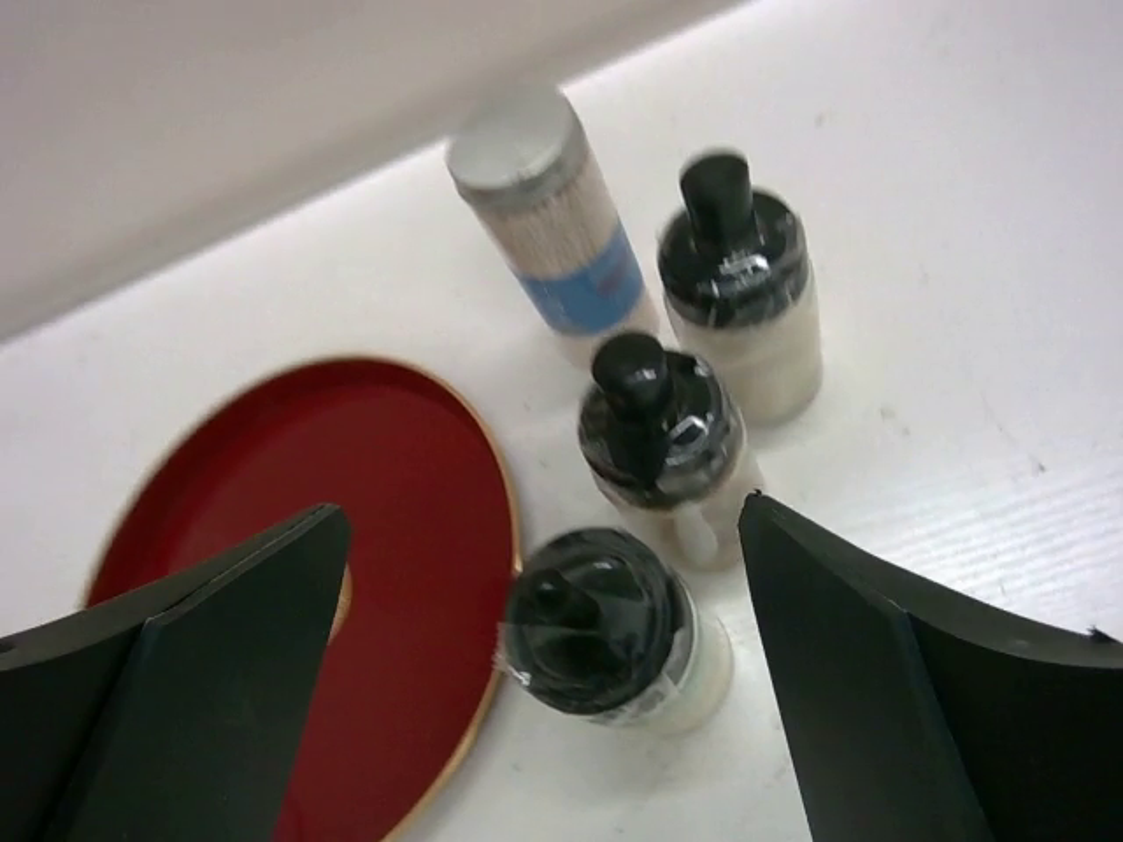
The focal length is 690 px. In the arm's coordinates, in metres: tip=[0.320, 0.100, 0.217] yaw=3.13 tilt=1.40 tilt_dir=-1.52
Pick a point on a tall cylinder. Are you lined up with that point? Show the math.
Tall cylinder: at (544, 220)
Going straight down, the gripper lands at: (645, 608)
Gap right in the image ≈ -0.028 m
Gap up in the image ≈ 0.162 m
Image right, in the arm's axes = (cos(yaw), sin(yaw)) = (cos(3.13), sin(3.13)) = (-1.000, 0.012)
Image up, in the arm's axes = (-sin(yaw), cos(yaw)) = (-0.012, -1.000)
Move = gap right × image right + gap up × image up = -0.028 × (-1.000, 0.012) + 0.162 × (-0.012, -1.000) = (0.026, -0.162) m
Target = tip + move = (0.320, 0.100) + (0.026, -0.162) = (0.346, -0.062) m
Distance to move = √(0.026² + (-0.162)²) = 0.164 m
Lined up (within 0.02 m)? 0.164 ≥ 0.02, so no
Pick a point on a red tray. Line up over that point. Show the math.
Red tray: at (246, 492)
Going straight down, the gripper lands at: (645, 608)
Gap right in the image ≈ -0.291 m
Gap up in the image ≈ 0.132 m
Image right, in the arm's axes = (cos(yaw), sin(yaw)) = (cos(3.13), sin(3.13)) = (-1.000, 0.012)
Image up, in the arm's axes = (-sin(yaw), cos(yaw)) = (-0.012, -1.000)
Move = gap right × image right + gap up × image up = -0.291 × (-1.000, 0.012) + 0.132 × (-0.012, -1.000) = (0.289, -0.135) m
Target = tip + move = (0.320, 0.100) + (0.289, -0.135) = (0.609, -0.035) m
Distance to move = √(0.289² + (-0.135)²) = 0.319 m
Lined up before moving (within 0.02 m)? 0.319 ≥ 0.02, so no
